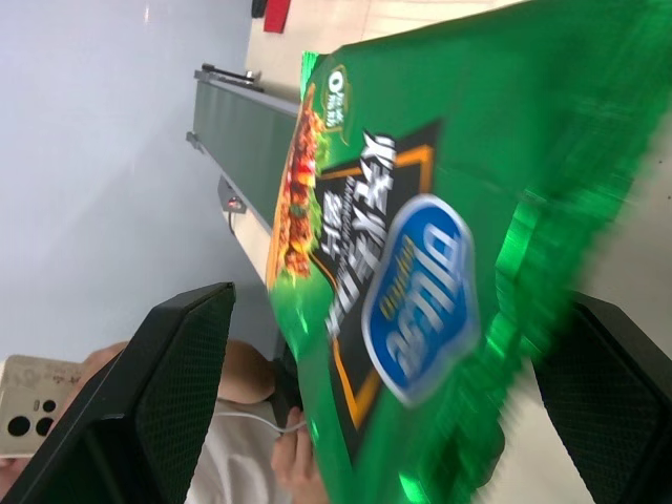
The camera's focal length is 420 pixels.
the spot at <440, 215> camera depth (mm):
92
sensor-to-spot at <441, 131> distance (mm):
96
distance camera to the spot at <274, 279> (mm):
212
